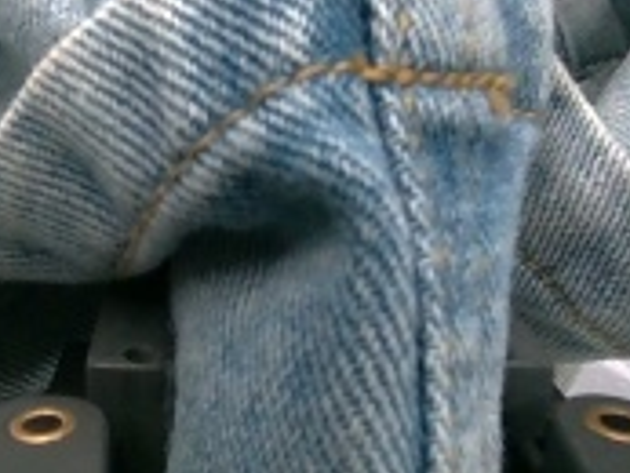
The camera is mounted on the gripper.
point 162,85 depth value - 6.4 centimetres
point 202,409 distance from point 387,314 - 1.9 centimetres
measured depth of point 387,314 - 6.2 centimetres
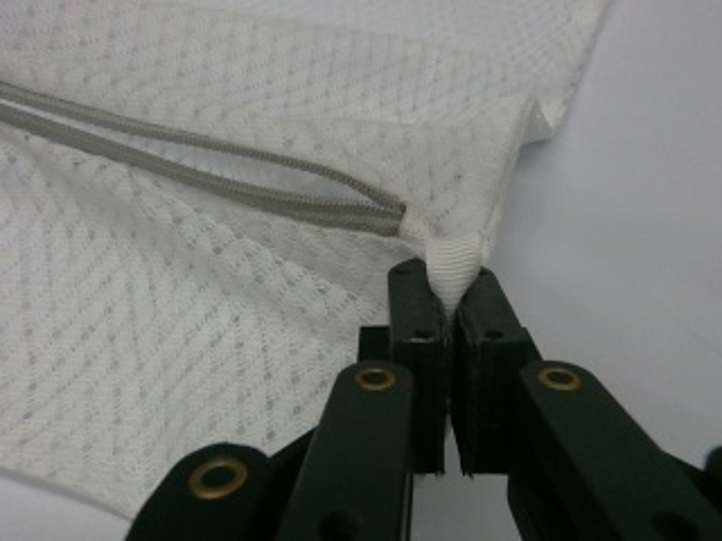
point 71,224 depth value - 13.9 centimetres
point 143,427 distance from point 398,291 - 8.0 centimetres
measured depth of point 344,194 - 14.6 centimetres
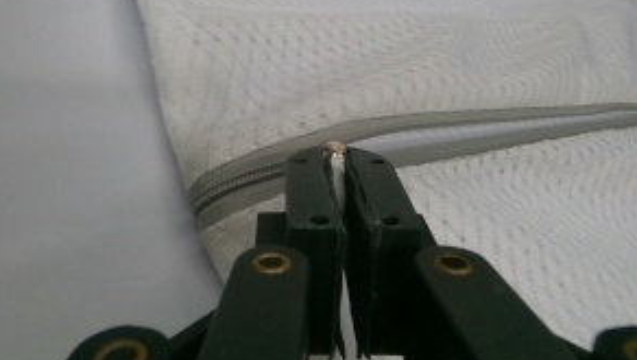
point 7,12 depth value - 13.1 centimetres
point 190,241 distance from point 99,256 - 2.1 centimetres
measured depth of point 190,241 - 11.3 centimetres
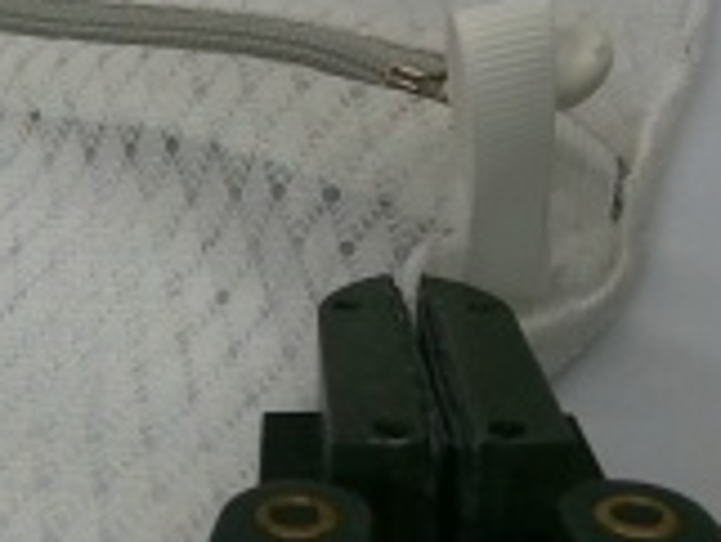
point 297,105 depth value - 13.5 centimetres
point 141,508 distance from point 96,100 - 5.7 centimetres
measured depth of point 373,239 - 11.2 centimetres
